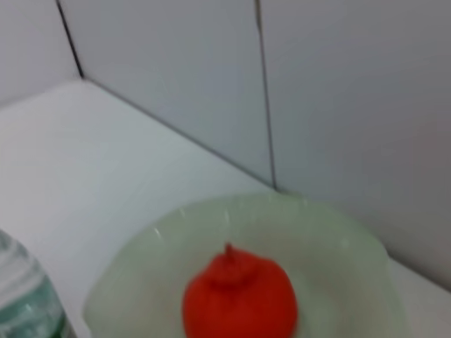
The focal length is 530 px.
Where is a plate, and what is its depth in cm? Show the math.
Pixel: (362, 270)
Edges: (88, 296), (397, 296)
Size in the image = 397 − 88 = 309 px
True size ≈ 21.7 cm
Depth = focal length × true size ÷ size in the image = 530 × 21.7 ÷ 309 = 37.2 cm
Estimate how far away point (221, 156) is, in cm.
60.7
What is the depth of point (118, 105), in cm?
72.1
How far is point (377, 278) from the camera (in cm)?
39.2
